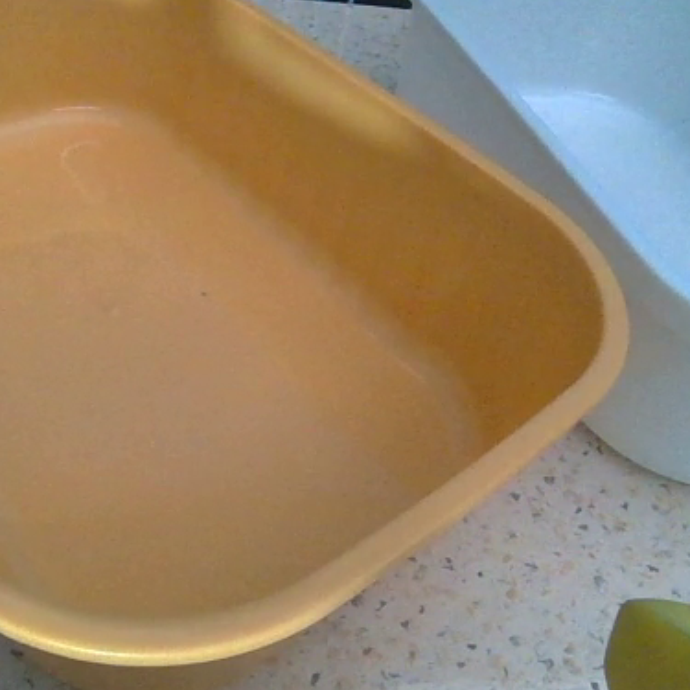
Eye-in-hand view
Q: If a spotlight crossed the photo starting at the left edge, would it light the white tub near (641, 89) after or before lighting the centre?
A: after
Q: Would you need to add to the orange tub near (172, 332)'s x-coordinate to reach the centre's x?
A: yes
